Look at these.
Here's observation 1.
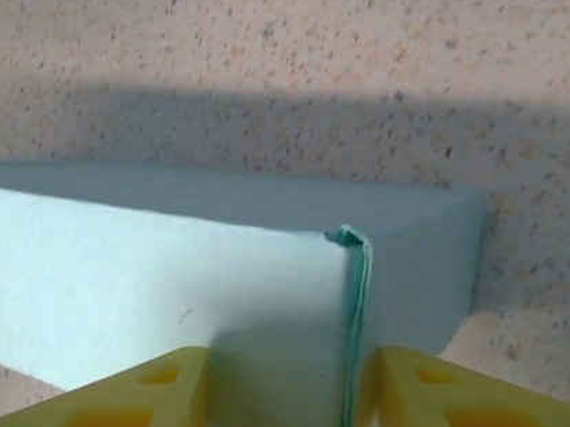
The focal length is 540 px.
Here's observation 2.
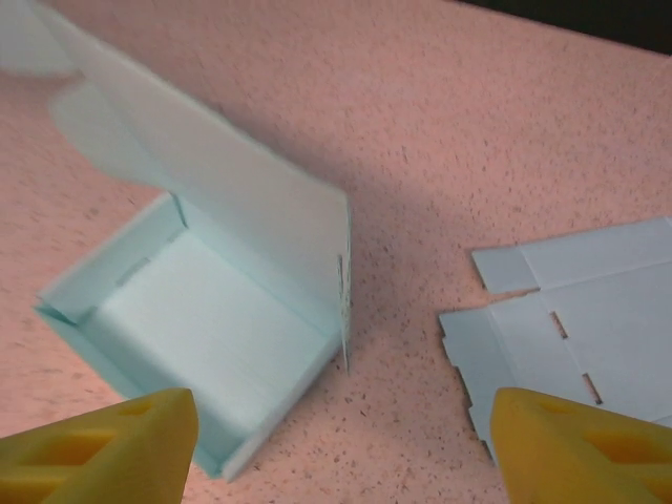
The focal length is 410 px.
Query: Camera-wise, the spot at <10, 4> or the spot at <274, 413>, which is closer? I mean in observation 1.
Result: spot at <274, 413>
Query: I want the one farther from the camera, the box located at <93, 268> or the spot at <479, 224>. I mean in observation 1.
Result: spot at <479, 224>
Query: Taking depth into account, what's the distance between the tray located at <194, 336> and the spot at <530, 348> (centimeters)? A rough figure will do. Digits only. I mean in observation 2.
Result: 23
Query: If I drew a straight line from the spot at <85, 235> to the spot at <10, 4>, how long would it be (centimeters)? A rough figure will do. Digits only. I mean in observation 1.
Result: 30
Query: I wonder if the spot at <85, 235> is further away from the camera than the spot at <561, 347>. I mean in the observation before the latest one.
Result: No
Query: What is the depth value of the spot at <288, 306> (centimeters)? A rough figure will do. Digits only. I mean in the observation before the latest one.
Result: 9
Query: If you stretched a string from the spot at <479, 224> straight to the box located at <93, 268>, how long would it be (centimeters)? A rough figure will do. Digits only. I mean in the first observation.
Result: 12
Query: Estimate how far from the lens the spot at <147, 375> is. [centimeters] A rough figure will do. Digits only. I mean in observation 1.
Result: 8
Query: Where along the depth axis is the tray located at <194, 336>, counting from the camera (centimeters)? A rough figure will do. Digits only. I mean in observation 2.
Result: 27
